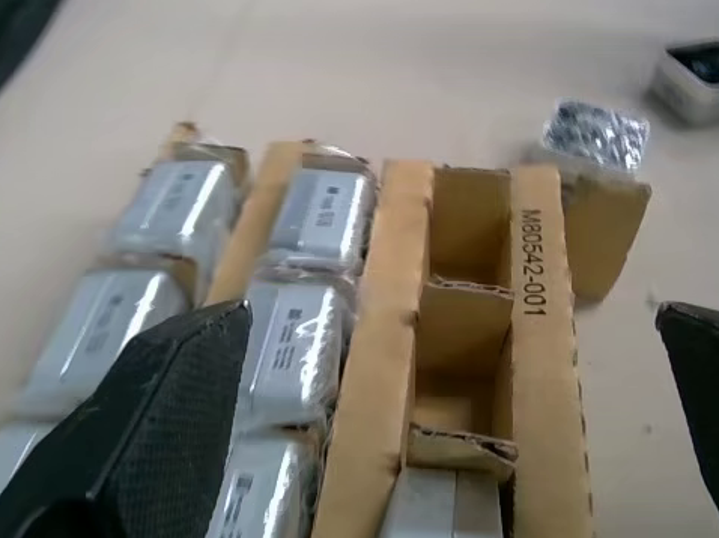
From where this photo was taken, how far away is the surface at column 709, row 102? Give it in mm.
Maybe 269 mm.

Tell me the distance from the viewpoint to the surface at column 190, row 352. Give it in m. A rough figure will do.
0.08 m, roughly.

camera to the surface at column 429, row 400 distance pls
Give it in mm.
The depth is 172 mm.

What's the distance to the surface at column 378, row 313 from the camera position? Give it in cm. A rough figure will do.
The surface at column 378, row 313 sits about 15 cm away.

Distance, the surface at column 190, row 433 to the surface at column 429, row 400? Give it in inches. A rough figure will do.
That's roughly 4 in.

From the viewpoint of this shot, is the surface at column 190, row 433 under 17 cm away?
yep

